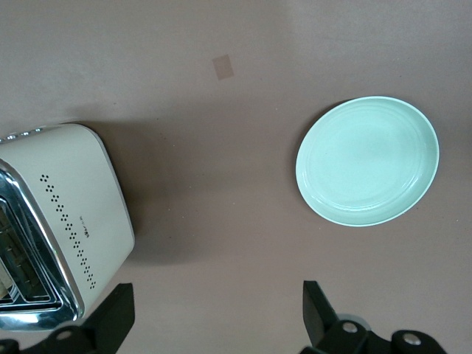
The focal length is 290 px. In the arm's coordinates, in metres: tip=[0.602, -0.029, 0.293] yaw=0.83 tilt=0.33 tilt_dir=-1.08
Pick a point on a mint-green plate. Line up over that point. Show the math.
Mint-green plate: pixel (368, 161)
Where the gripper would land: (252, 145)
Gap right in the picture: about 0.172 m
Gap up in the picture: about -0.020 m
Picture right, in the arm's axes = (cos(yaw), sin(yaw)) = (cos(0.83), sin(0.83)) = (0.675, 0.738)
Picture up, in the arm's axes = (-sin(yaw), cos(yaw)) = (-0.738, 0.675)
Move = gap right * picture right + gap up * picture up = 0.172 * (0.675, 0.738) + (-0.020) * (-0.738, 0.675) = (0.131, 0.113) m
New position = tip + move = (0.602, -0.029) + (0.131, 0.113) = (0.733, 0.084) m
Distance to move = sqrt(0.131^2 + 0.113^2) = 0.173 m
Lined up before the move (within 0.02 m)? 0.173 >= 0.02, so no
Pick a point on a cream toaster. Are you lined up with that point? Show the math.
Cream toaster: pixel (60, 222)
Where the gripper would land: (252, 145)
Gap right in the picture: about -0.220 m
Gap up in the picture: about -0.052 m
Picture right, in the arm's axes = (cos(yaw), sin(yaw)) = (cos(0.83), sin(0.83)) = (0.675, 0.738)
Picture up, in the arm's axes = (-sin(yaw), cos(yaw)) = (-0.738, 0.675)
Move = gap right * picture right + gap up * picture up = -0.220 * (0.675, 0.738) + (-0.052) * (-0.738, 0.675) = (-0.110, -0.197) m
New position = tip + move = (0.602, -0.029) + (-0.110, -0.197) = (0.492, -0.226) m
Distance to move = sqrt((-0.110)^2 + (-0.197)^2) = 0.226 m
Lined up (within 0.02 m)? 0.226 >= 0.02, so no
